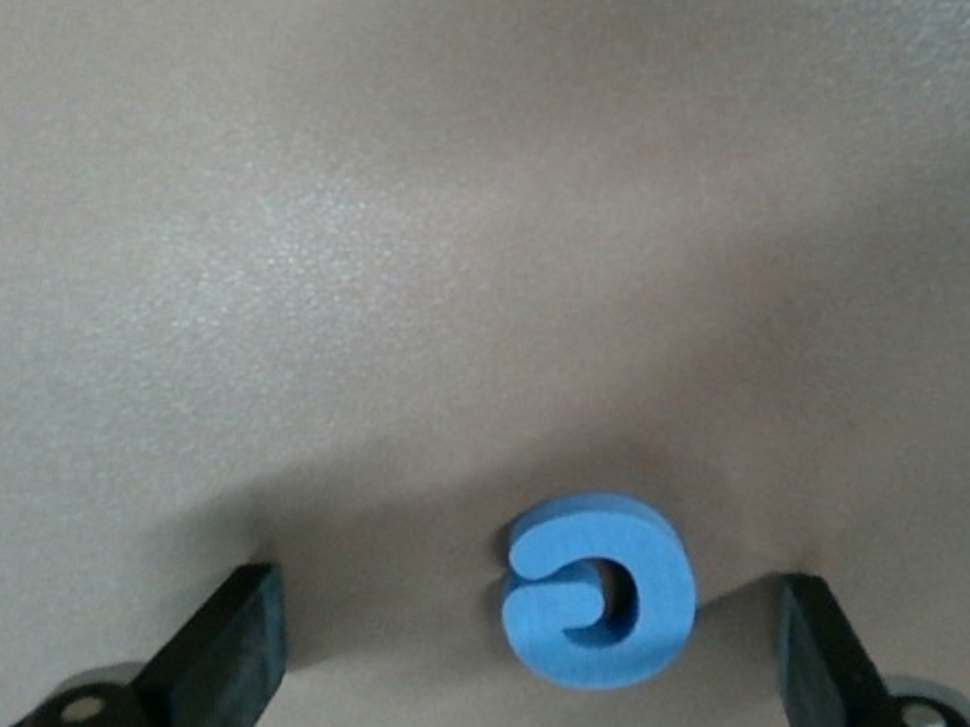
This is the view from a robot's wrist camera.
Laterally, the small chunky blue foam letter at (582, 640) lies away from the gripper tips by 1.0 cm right.
